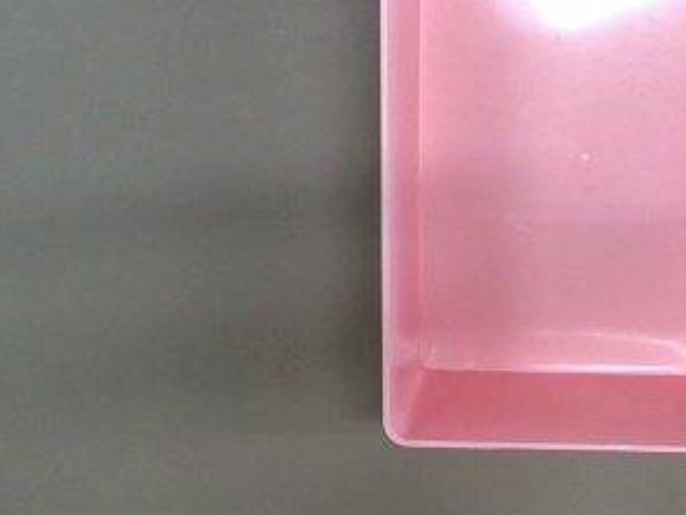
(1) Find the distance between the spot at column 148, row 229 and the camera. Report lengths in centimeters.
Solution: approx. 65.1 cm
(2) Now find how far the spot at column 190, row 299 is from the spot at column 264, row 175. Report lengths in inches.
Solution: approx. 4.1 in
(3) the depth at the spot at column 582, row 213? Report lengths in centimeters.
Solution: approx. 59.1 cm
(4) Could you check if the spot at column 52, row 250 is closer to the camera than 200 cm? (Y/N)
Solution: Y
